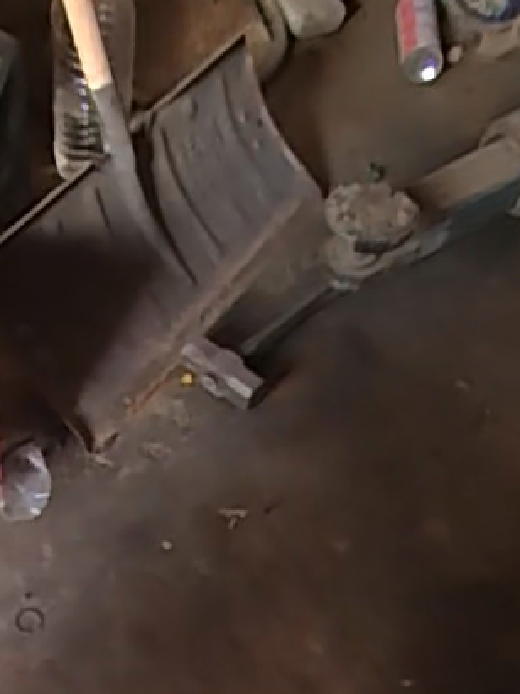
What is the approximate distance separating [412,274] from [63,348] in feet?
1.601

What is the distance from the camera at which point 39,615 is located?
3.321 feet

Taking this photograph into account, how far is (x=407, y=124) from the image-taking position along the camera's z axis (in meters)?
1.593

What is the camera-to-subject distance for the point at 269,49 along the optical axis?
5.465 ft

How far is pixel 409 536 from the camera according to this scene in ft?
3.751

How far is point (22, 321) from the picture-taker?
1.155 meters

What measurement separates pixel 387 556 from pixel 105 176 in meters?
0.546

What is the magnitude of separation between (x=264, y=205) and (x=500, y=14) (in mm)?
600

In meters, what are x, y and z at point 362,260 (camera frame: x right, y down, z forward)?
(0.123, -0.100, 1.282)

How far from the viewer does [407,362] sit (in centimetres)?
128.2

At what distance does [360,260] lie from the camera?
1282 millimetres

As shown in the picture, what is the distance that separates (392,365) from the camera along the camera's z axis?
128.0cm

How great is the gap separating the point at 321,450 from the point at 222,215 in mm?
340

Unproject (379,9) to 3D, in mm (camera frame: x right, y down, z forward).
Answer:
(186, -535, 1766)

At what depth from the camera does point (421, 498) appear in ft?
3.859

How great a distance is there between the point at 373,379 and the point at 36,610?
51.0 centimetres

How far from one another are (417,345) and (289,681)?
0.487 meters

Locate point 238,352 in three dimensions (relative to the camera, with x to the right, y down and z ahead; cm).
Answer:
(-2.8, 1.0, 126.2)
